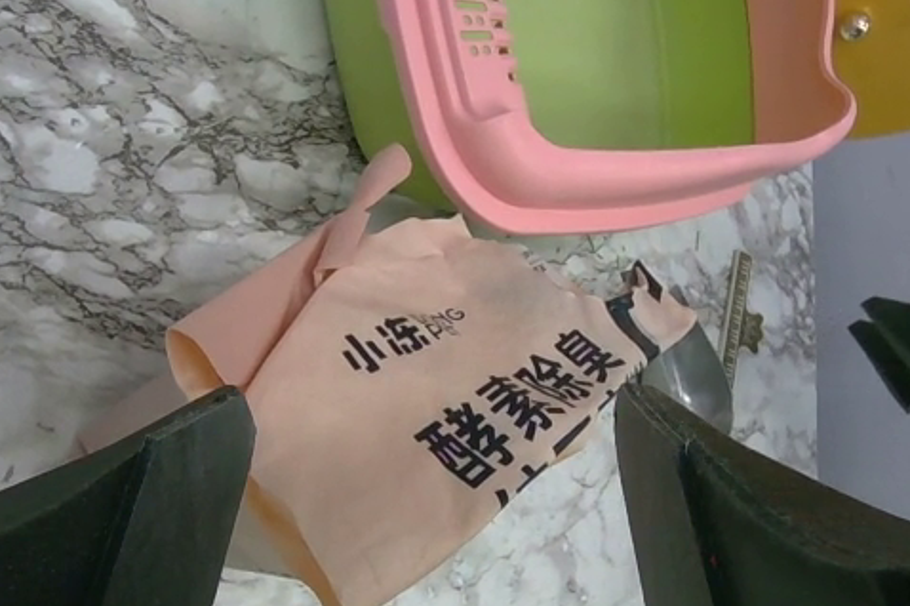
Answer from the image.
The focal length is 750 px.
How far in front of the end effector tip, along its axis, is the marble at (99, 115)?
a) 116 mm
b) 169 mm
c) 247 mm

b) 169 mm

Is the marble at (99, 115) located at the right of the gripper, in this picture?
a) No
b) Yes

a) No

